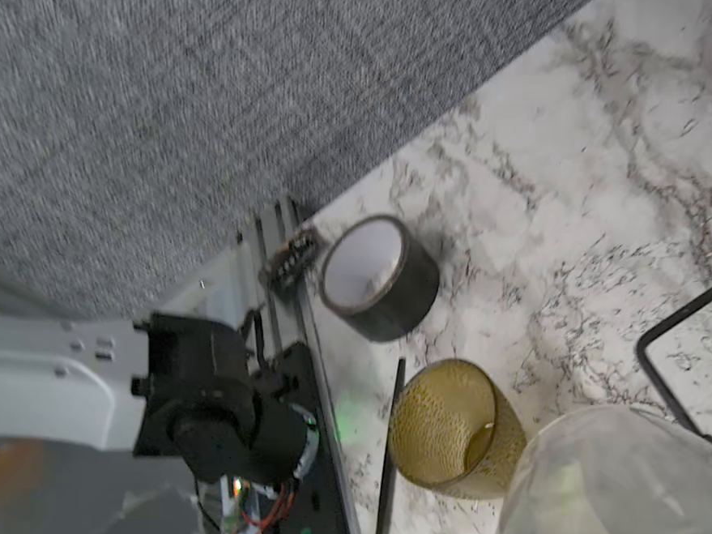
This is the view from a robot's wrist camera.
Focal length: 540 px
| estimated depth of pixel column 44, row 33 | 583mm |
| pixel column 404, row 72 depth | 626mm |
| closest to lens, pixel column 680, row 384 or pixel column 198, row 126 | Pixel column 680, row 384 |
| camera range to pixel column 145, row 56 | 601mm |
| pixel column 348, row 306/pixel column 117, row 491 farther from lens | Pixel column 117, row 491 |
